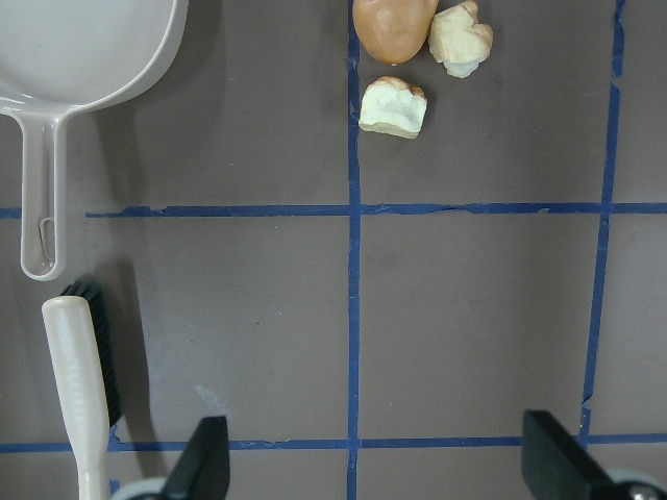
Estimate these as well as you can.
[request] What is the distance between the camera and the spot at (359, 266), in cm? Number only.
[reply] 46.3
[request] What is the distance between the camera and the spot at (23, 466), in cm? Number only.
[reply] 49.3
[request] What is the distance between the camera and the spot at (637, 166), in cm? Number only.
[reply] 45.0
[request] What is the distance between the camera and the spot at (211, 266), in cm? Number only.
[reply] 46.0
